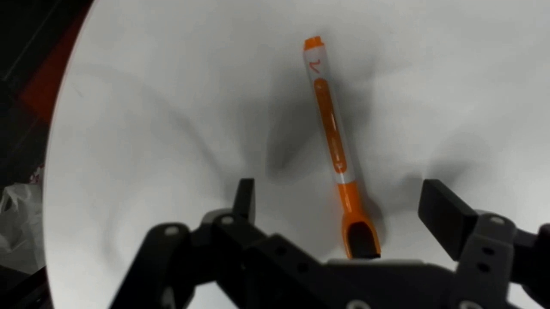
When the orange marker at (329, 124) and the spot at pixel (54, 130) are compared by camera distance, the farther is the spot at pixel (54, 130).
A string stretched from the orange marker at (329, 124) to the spot at pixel (294, 35) would measure 0.047m.
The spot at pixel (294, 35) is at a depth of 0.156m.
In the comparison between the spot at pixel (264, 153) and the spot at pixel (294, 272), the closer to the camera is the spot at pixel (294, 272).
In this photo, of the spot at pixel (494, 143) and the spot at pixel (180, 188), the more distant one is the spot at pixel (180, 188).
Seen from the camera, the spot at pixel (439, 139) lies at a depth of 0.160m.
